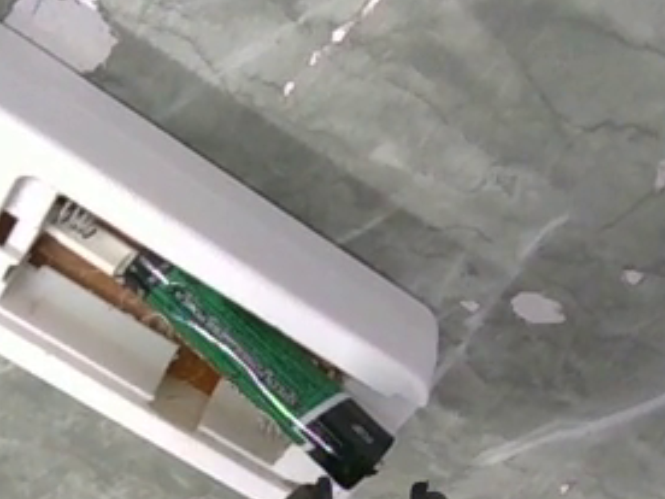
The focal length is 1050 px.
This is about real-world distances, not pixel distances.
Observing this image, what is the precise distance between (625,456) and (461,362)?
0.113ft

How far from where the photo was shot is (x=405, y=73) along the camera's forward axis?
14.6cm

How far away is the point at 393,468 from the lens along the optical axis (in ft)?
0.595

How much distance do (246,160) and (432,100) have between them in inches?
1.12

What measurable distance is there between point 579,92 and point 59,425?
106mm

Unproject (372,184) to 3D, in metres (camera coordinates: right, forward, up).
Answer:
(0.006, 0.155, 0.009)

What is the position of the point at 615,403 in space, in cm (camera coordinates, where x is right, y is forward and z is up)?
(4.7, 16.9, -2.6)

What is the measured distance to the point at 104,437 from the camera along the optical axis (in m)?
0.186

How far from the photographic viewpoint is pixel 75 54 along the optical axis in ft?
0.494

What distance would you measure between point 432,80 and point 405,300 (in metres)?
0.031

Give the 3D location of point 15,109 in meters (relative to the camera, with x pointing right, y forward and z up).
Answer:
(-0.038, 0.133, 0.017)

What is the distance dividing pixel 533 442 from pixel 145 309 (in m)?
0.069

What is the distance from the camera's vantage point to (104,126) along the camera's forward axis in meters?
0.141

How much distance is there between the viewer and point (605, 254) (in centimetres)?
15.5

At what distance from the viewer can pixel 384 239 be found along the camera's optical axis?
0.159m

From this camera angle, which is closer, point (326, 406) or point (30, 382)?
point (326, 406)

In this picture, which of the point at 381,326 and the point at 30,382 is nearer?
the point at 381,326

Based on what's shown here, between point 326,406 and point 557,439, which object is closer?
point 326,406

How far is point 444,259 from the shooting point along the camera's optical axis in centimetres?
15.9

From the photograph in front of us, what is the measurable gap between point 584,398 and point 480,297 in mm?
26

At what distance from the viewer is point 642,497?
0.586 ft
